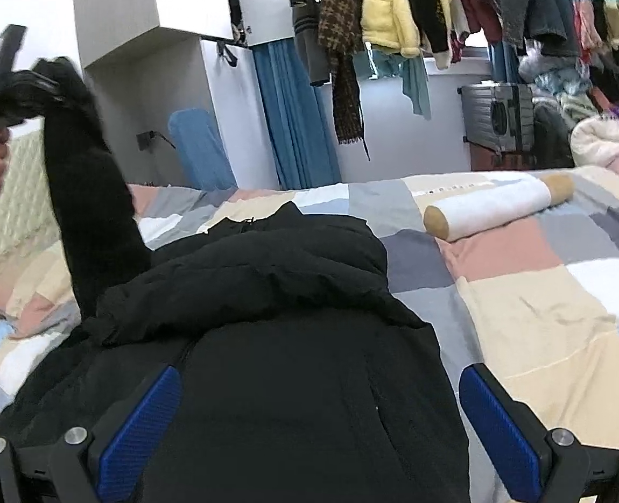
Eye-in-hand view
Looking at the spot at pixel [129, 310] and the spot at pixel [204, 33], what sits nearer the lens is the spot at pixel [129, 310].
The camera is separated from the spot at pixel [329, 157] by 2.3 meters.
Looking at the spot at pixel [443, 146] and the spot at pixel [380, 330], what sits nearer the lens is the spot at pixel [380, 330].
The distance from the camera to the spot at pixel [259, 183] is 2.0 meters.
Relative to the camera, the spot at pixel [213, 404] sits at a depth of 0.3 meters.
